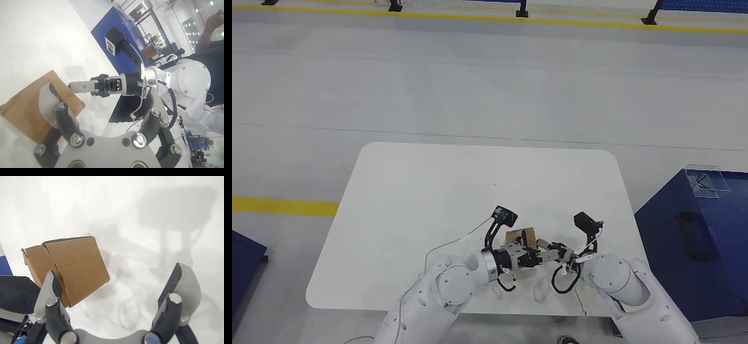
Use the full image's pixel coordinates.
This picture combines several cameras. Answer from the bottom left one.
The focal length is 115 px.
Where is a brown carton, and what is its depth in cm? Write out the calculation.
Position in the image: (77, 267)
Edges: (55, 240), (79, 301)
Size in pixels = sqrt((79 - 55)^2 + (301 - 240)^2) = 66 px
Physical size: about 8.1 cm
Depth = focal length * physical size / size in pixels = 115 * 8.1 / 66 = 14.1 cm
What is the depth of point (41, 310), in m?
0.08
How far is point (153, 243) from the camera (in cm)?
13.7
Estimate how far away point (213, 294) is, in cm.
11.8
